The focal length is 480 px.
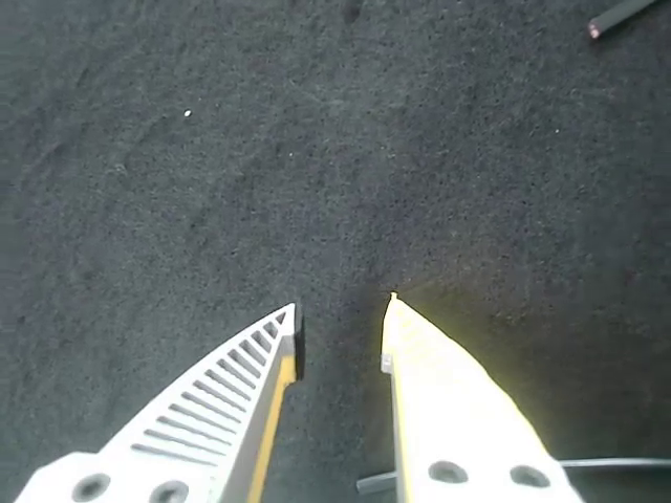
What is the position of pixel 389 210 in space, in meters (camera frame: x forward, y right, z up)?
(0.144, 0.020, 0.011)

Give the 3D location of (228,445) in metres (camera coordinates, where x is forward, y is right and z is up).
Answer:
(0.079, -0.016, -0.033)

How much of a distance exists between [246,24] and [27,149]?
0.296ft

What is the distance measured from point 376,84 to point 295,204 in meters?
0.045

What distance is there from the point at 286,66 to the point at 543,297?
4.13 inches

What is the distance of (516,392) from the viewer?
0.134m

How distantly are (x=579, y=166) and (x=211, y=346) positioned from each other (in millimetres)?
122

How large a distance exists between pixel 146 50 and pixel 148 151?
3.5cm

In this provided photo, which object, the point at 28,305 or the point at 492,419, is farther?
the point at 28,305

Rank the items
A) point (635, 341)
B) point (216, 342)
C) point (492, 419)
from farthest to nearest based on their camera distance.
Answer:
point (216, 342) > point (635, 341) > point (492, 419)

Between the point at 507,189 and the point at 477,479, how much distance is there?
89 millimetres

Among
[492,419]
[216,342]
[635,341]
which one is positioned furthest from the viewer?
[216,342]

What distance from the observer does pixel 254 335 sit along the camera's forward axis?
0.372 ft

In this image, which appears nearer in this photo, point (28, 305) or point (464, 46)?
point (464, 46)

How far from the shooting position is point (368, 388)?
142 mm

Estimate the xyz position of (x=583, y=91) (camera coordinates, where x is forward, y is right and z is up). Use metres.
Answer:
(0.136, 0.073, 0.043)

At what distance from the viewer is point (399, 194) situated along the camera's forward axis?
14.4cm

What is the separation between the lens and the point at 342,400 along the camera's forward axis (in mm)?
143

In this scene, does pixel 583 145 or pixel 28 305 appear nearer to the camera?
pixel 583 145

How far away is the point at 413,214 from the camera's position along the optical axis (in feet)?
0.468

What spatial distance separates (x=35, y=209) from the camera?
0.169 meters

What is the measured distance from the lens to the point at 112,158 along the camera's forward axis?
0.164 metres

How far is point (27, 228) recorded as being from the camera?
0.169 m
